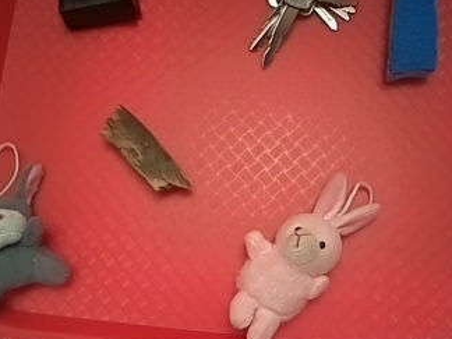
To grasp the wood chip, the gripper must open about 20 mm.
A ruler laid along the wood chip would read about 61 mm.
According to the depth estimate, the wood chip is 275 mm from the camera.
